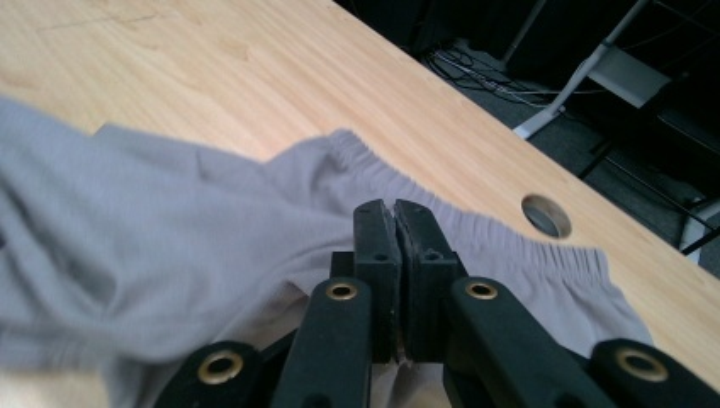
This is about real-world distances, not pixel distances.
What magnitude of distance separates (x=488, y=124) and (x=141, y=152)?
0.323m

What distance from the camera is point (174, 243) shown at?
0.686 feet

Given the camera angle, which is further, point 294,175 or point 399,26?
point 399,26

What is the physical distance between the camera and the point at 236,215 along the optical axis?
0.233 metres

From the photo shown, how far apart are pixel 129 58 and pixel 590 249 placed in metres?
0.426

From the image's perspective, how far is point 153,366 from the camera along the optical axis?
176 mm

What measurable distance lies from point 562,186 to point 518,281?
0.145 meters

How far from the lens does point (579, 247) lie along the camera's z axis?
31.5 cm

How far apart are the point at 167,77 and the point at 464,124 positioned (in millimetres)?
280

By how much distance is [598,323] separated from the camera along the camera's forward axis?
0.897ft

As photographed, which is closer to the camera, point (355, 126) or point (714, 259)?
point (355, 126)

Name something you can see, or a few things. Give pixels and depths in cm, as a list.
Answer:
- shorts [168, 221]: 21.7 cm
- ruffled waistband [501, 233]: 30.0 cm

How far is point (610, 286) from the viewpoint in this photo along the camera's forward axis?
0.983ft

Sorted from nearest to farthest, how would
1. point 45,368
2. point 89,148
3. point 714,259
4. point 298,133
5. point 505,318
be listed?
point 505,318 → point 45,368 → point 89,148 → point 298,133 → point 714,259

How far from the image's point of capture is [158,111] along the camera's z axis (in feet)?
0.921

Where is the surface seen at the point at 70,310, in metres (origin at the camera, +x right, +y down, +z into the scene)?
(-0.138, 0.051, 0.174)

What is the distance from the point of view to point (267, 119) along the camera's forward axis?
0.307 meters

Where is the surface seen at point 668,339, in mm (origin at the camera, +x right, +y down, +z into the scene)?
(238, 104, 283)
